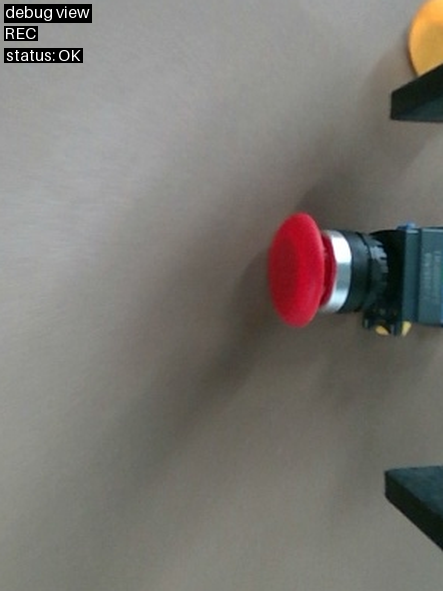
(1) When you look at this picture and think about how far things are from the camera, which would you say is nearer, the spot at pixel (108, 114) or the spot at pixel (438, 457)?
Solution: spot at pixel (108, 114)
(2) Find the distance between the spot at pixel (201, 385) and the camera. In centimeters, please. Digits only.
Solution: 21.3
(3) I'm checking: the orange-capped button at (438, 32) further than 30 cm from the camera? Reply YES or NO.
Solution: NO.
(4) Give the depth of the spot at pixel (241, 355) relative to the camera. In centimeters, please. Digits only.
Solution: 21.5
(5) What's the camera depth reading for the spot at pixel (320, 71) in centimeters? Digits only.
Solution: 21.6
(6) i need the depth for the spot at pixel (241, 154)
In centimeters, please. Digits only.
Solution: 21.2
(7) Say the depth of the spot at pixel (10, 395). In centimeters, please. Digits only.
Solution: 19.9
